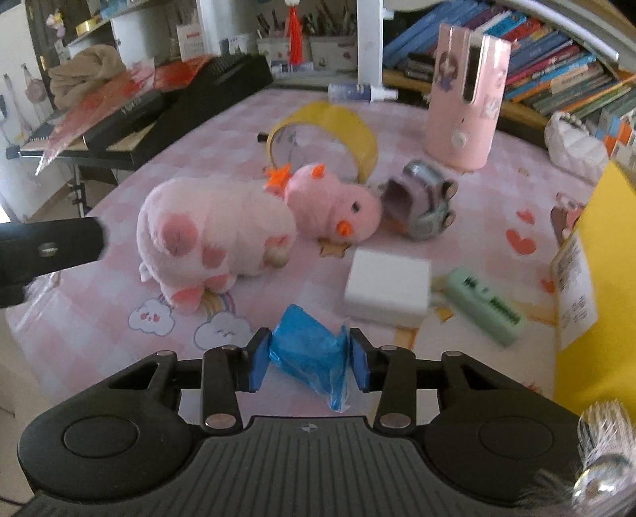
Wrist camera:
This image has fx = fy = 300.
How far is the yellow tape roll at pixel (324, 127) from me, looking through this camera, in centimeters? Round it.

Close to 21 centimeters.

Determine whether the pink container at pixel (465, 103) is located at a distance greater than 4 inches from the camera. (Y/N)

Y

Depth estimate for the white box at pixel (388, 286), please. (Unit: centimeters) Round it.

Maybe 17 centimeters.

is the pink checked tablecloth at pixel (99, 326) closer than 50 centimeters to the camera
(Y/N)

Y

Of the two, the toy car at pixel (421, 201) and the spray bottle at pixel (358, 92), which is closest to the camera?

Pretty sure it's the toy car.

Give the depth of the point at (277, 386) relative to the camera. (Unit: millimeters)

About 160 millimeters.

